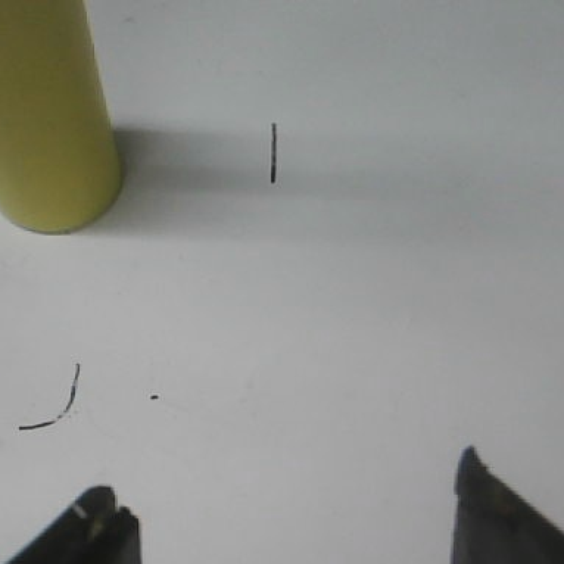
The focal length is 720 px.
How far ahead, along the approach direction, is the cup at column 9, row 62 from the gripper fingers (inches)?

6.6 inches along the approach axis.

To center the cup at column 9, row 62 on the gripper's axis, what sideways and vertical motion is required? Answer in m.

Shift 0.096 metres to the left and 0.071 metres up.

